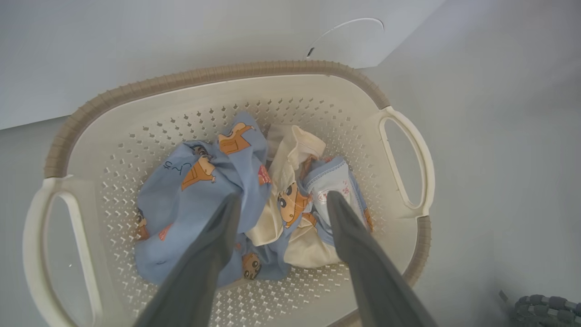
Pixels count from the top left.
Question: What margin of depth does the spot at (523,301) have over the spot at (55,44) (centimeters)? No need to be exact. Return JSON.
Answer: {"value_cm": 17}

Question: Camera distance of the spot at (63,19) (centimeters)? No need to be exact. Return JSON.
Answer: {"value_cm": 12}

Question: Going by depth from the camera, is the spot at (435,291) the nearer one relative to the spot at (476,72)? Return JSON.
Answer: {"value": true}

